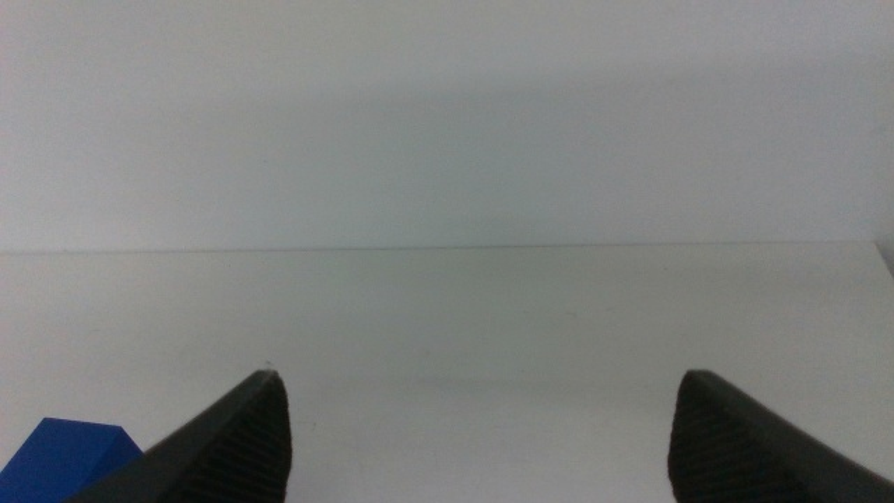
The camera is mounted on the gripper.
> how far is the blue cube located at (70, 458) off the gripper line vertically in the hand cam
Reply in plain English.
13.7 cm down in the wrist view.
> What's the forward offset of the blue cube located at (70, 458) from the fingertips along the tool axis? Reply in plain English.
Still 16.1 cm.
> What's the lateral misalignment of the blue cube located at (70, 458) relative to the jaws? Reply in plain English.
19.6 cm left, roughly.
